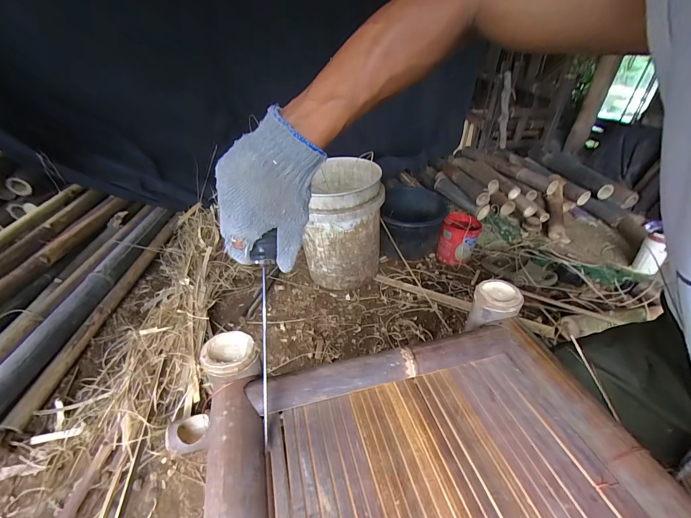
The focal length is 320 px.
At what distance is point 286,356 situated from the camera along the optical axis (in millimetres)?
888

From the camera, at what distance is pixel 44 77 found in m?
1.121

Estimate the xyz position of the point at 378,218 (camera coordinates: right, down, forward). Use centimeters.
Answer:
(10.7, -13.0, 103.3)

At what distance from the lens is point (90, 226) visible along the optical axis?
1090 millimetres

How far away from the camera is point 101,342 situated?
35.06 inches

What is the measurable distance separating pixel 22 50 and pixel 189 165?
0.589m

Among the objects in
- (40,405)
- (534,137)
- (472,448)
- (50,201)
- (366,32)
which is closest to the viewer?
(366,32)

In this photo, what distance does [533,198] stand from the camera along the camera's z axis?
1480mm

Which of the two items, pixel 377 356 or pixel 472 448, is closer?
pixel 472 448

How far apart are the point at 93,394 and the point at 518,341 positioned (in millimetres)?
933

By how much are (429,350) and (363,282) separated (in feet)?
2.214

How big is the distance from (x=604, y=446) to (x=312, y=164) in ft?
1.359

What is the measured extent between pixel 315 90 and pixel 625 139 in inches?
84.62

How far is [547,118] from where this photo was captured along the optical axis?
217.4 centimetres

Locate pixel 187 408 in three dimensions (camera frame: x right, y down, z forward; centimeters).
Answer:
(-36.5, 34.5, 73.6)

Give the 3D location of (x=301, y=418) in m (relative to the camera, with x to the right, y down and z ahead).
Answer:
(-0.052, 0.188, 0.377)

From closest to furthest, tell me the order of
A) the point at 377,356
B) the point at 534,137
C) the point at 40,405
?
the point at 377,356, the point at 40,405, the point at 534,137

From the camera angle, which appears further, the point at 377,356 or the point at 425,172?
the point at 425,172

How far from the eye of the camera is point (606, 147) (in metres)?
1.774

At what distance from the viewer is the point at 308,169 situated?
0.298 metres

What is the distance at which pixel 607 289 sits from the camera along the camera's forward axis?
110.1 cm

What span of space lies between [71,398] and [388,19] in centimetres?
101.1

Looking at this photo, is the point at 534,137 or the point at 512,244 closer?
the point at 512,244
